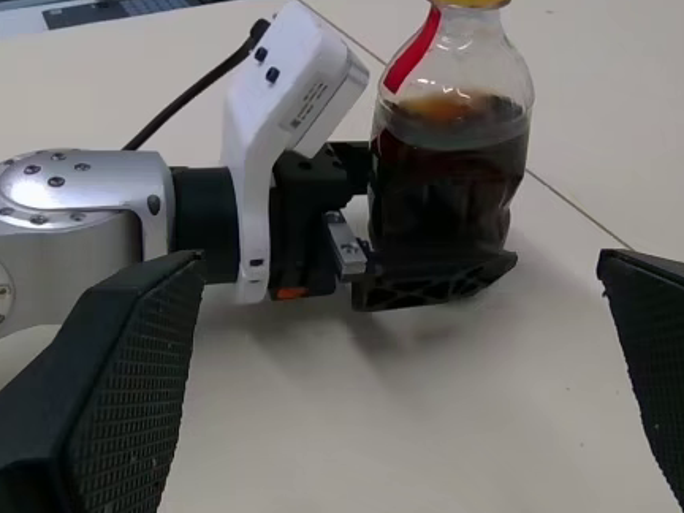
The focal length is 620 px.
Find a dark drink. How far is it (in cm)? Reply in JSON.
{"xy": [447, 151], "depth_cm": 23.8}
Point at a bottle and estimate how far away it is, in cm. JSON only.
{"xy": [453, 108], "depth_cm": 23.4}
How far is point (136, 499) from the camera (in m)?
0.072
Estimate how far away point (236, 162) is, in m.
0.230
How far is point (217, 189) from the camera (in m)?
0.234
